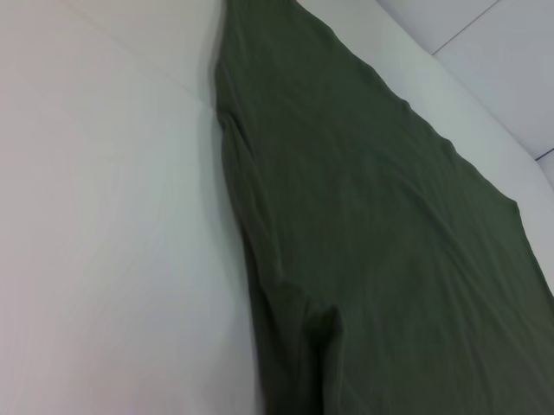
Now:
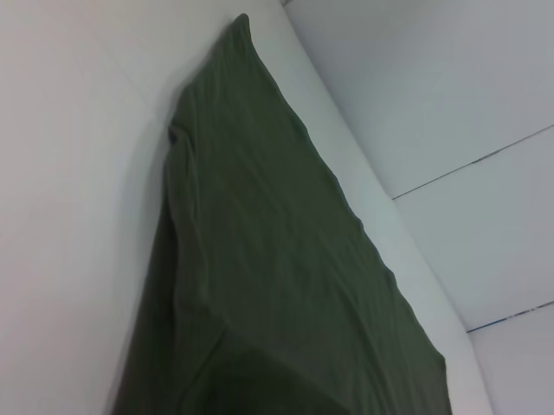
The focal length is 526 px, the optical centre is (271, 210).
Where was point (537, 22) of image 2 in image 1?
out of view
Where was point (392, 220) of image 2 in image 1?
[437, 78]
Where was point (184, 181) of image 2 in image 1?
[247, 159]
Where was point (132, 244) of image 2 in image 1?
[229, 238]
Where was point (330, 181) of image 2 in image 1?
[368, 76]
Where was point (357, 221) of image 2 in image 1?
[402, 104]
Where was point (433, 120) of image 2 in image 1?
out of view
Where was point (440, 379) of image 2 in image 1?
[514, 224]
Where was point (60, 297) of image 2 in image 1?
[198, 308]
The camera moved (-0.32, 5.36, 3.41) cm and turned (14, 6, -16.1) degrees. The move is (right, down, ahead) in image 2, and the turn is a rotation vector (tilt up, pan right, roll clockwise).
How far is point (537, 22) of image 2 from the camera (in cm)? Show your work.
In image 1: out of view, so can't triangulate
Depth ≈ 79.2 cm
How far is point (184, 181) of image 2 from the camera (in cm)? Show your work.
In image 1: (247, 159)
Lens distortion: small
Corrected for the turn = (247, 159) rotated by (-14, -6, 16.1) degrees = (189, 274)
Disparity in y = 274 − 181 = 93 px
Pixels from centre = 274 − 210 = 64 px
Depth = (focal length × move down − pixels from centre × move ahead) ÷ disparity = (526 × 5.36 − 64 × 3.41) ÷ 93 = (2819.36 − 218.24) ÷ 93 = 2601.12 ÷ 93 = 28.0 cm
